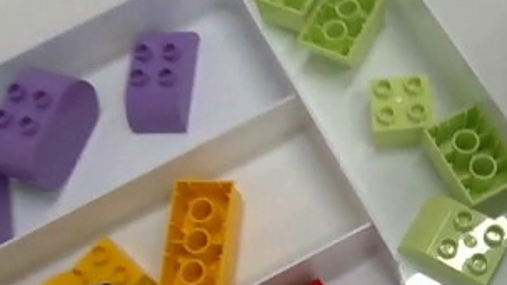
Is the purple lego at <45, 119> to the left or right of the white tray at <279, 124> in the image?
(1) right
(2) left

2

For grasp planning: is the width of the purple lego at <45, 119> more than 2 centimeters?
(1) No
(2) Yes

2

